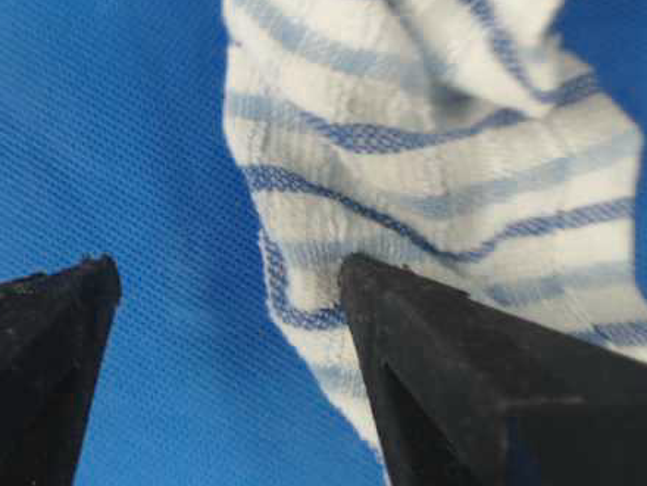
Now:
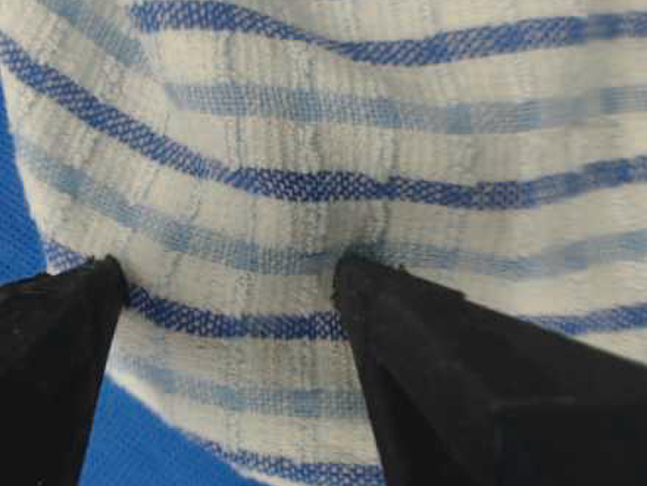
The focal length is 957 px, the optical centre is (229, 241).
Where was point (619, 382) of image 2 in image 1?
on the gripper
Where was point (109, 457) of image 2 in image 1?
out of view
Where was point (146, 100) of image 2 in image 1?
out of view
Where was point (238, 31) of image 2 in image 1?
out of view
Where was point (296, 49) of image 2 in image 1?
out of view
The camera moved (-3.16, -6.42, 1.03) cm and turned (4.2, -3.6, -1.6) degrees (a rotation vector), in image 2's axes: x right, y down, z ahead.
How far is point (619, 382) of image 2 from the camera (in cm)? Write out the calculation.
Same point in image 1: it moves with the camera, so can't triangulate
Depth by eye: about 9.0 cm
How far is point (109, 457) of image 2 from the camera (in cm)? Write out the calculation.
Same point in image 1: out of view, so can't triangulate
Depth by eye: about 19.0 cm
